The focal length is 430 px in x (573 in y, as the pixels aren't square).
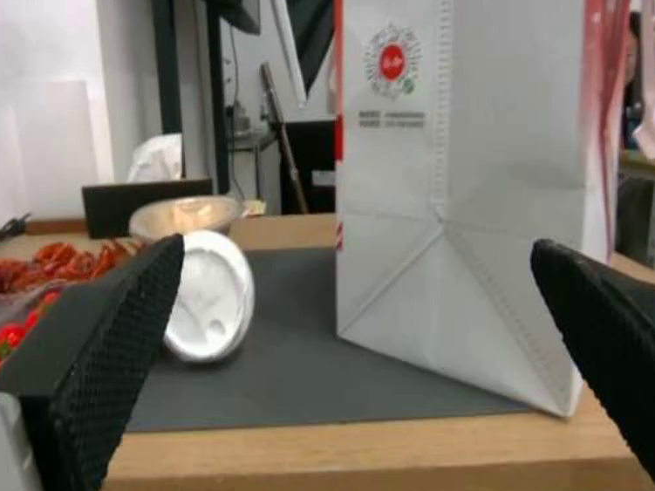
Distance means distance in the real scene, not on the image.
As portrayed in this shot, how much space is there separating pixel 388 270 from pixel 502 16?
16.6 cm

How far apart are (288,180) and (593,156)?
2711mm

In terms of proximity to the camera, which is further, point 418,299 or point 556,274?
point 418,299

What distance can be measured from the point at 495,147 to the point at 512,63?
0.04 m

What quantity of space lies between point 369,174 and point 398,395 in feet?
0.44

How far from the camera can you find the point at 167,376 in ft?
1.20

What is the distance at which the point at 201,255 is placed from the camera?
35.7 cm

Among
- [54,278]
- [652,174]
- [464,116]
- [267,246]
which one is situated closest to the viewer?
[464,116]

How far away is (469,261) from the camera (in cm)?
31.6

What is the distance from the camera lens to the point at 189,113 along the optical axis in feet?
3.76

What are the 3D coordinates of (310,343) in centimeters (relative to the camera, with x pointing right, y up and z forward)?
(-1.6, -7.0, 40.6)

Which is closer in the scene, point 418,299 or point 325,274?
point 418,299

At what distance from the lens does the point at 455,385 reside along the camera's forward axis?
334 mm

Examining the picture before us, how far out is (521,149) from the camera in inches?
11.05

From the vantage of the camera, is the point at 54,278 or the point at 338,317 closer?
the point at 338,317

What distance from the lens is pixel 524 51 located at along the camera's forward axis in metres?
0.27

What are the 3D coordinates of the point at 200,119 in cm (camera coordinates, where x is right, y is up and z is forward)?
(-37.9, 27.9, 124.4)

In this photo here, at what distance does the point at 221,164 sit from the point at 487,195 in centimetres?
131.4

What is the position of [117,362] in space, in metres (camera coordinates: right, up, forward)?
(-0.042, -0.017, 0.083)

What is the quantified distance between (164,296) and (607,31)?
281mm

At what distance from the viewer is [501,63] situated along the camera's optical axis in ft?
0.92

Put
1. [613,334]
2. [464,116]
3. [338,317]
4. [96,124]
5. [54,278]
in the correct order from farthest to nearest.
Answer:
[96,124]
[54,278]
[338,317]
[464,116]
[613,334]

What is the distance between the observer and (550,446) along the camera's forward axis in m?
0.27
